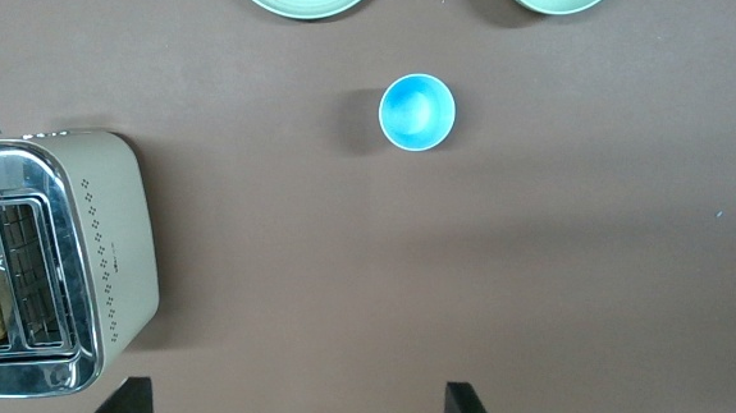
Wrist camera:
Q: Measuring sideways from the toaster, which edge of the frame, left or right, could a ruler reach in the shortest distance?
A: left
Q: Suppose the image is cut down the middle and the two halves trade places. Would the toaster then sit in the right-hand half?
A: yes
